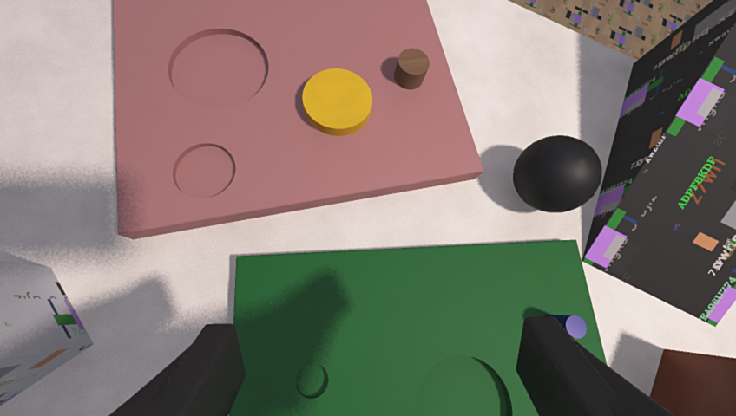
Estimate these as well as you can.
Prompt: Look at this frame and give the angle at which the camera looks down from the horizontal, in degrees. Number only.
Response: 72

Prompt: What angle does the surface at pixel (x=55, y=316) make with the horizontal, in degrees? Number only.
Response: 90

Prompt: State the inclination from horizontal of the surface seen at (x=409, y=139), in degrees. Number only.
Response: 0

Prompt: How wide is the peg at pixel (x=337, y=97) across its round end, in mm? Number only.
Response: 36

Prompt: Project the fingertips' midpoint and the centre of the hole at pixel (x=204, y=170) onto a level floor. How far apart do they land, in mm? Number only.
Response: 103

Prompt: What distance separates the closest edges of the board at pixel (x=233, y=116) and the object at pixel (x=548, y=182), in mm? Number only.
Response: 16

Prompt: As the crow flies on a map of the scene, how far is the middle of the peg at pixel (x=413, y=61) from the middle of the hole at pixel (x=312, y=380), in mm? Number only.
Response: 162

